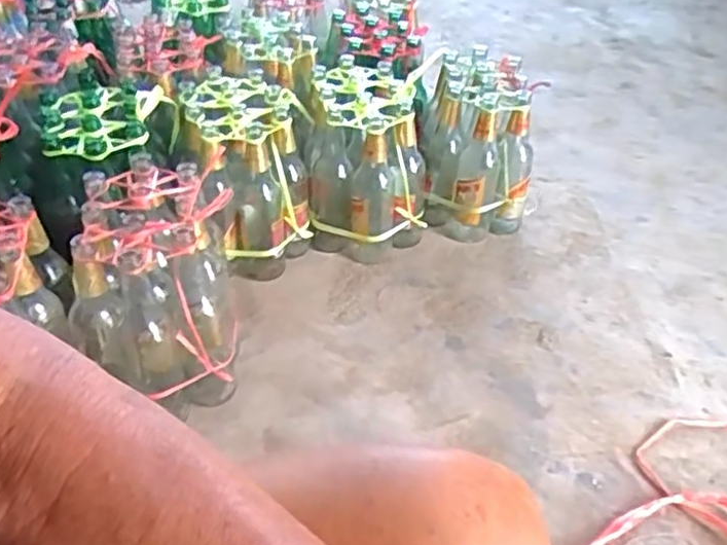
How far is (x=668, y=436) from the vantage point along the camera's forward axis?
979 millimetres

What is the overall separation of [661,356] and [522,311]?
22.1 cm

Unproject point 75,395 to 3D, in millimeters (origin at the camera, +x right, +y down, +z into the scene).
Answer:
(-104, 45, 254)

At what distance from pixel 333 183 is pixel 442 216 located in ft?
0.753

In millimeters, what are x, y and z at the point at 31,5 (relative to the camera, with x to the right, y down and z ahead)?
(-665, -535, 1406)

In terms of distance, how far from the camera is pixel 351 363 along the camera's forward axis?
103.0cm

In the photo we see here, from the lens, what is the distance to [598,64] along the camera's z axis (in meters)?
1.988

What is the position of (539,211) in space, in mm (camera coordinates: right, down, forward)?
(345, -120, 1388)

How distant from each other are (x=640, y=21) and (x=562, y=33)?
282 millimetres

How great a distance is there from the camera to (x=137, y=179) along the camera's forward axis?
91.5 cm

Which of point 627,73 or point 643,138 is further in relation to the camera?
point 627,73

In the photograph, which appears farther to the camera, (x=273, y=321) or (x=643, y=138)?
(x=643, y=138)

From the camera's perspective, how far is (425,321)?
1.104m

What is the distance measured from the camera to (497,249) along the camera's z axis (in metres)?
1.255

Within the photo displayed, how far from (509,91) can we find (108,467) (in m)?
1.060

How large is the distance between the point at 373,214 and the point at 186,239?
16.05 inches

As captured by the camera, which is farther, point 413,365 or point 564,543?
point 413,365

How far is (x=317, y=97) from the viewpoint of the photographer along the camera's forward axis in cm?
113.9

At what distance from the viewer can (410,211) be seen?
3.887 ft

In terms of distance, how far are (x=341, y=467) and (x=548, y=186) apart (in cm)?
123.8

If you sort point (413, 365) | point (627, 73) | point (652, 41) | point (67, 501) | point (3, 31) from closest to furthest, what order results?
1. point (67, 501)
2. point (413, 365)
3. point (3, 31)
4. point (627, 73)
5. point (652, 41)

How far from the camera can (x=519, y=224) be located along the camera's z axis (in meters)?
1.297

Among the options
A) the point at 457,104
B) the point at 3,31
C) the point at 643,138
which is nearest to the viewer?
the point at 457,104
